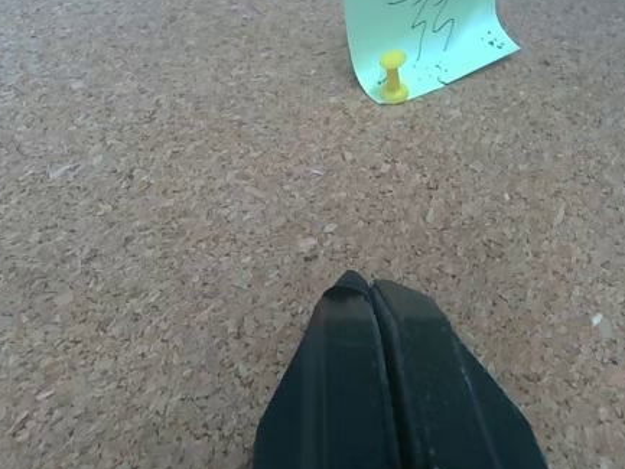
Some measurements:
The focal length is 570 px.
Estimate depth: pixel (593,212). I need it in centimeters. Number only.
12.5
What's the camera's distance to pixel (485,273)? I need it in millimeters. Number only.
113
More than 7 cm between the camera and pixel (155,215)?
Yep.
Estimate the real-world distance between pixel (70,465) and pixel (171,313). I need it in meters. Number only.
0.030
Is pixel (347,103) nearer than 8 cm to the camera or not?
Nope.
